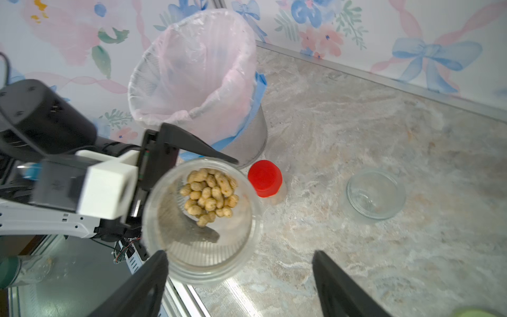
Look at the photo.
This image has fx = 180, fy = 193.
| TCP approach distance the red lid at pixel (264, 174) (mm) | 251 |
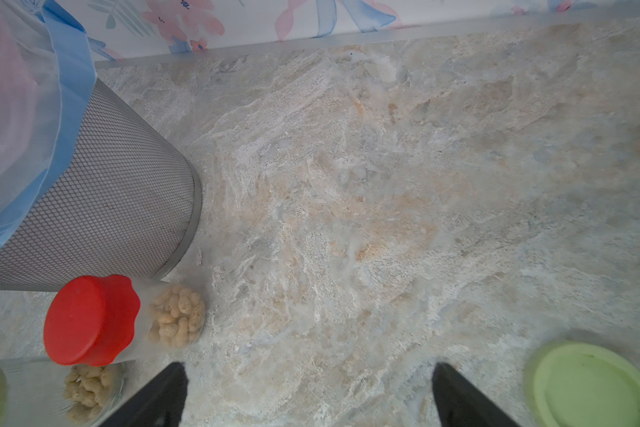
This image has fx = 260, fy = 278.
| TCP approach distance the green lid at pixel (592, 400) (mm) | 68 |
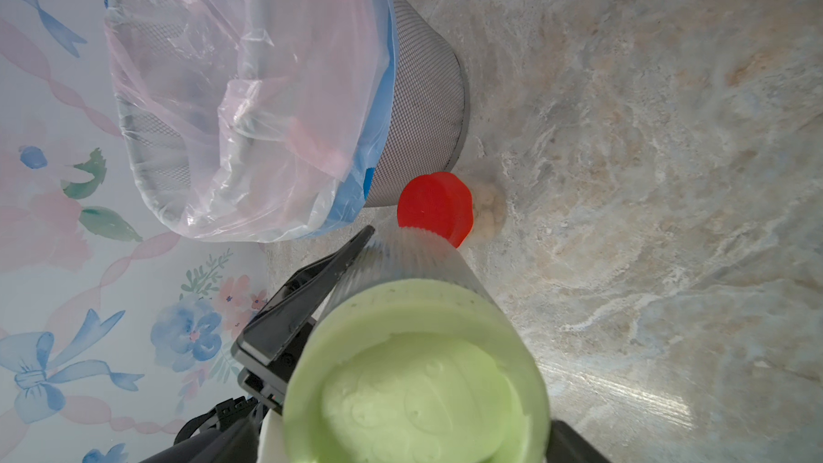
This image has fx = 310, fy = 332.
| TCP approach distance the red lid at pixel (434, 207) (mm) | 206 |
